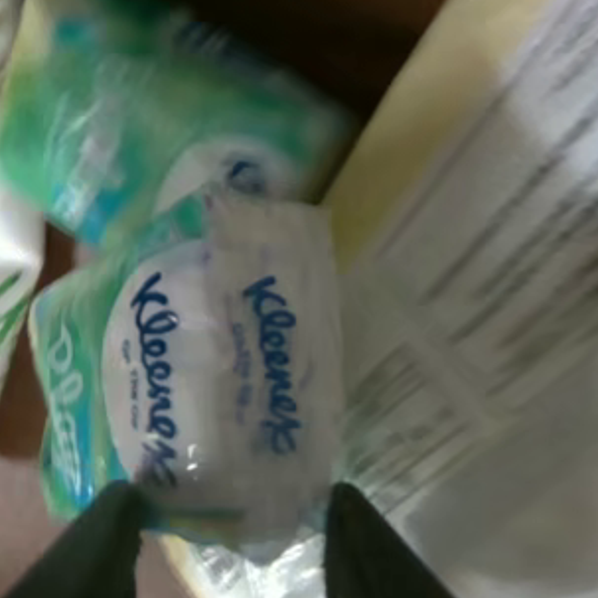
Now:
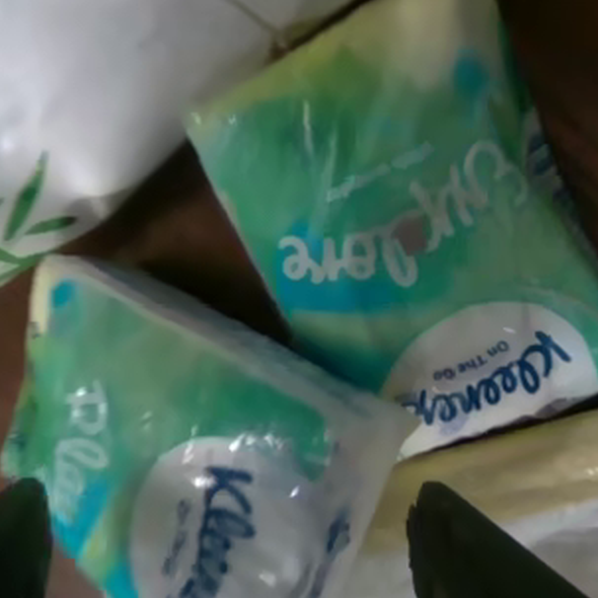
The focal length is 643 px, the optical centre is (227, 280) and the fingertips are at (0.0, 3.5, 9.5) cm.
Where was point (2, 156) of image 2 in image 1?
out of view
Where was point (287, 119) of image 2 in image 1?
[14, 130]
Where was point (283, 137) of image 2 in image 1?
[17, 142]
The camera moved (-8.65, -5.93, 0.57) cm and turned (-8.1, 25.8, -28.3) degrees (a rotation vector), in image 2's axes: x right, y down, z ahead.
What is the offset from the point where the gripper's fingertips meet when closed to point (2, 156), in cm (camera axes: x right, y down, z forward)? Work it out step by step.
Match in image 1: out of view, so can't triangulate
Depth by eye ≈ 12.1 cm
Right of the camera = (x - centre x) * depth / focal length = (2 - 227) * 12.1 / 643 = -4.2 cm
Down from the camera = (y - centre y) * depth / focal length = (156 - 280) * 12.1 / 643 = -2.3 cm
Offset = (right, down, depth) - fingertips = (-4.2, -2.3, 12.1) - (0.0, 3.5, 9.5) = (-4.2, -5.8, 2.6) cm
Between the fingers? no
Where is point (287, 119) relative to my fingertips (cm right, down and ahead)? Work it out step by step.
Match in image 1: (14, 130)
Lens distortion: small
With the camera's turn undone = (14, 130) rotated by (8.1, -25.8, 28.3) degrees = (-234, -227)
Parallax in x = -234 - 287 = -521 px
Pixels from centre = -234 - 227 = -461 px
Depth = (focal length * move right - pixels from centre * move ahead) / parallax = (643 * (-8.65) - (-461) * 0.57) / (-521) = (-5561.95 - (-262.77)) / (-521) = -5299.18 / (-521) = 10.2 cm
Right of the camera = (x - centre x) * depth / focal length = (287 - 227) * 10.2 / 643 = 1.0 cm
Down from the camera = (y - centre y) * depth / focal length = (119 - 280) * 10.2 / 643 = -2.6 cm
Offset = (right, down, depth) - fingertips = (1.0, -2.6, 10.2) - (0.0, 3.5, 9.5) = (1.0, -6.1, 0.7) cm
Between the fingers? no
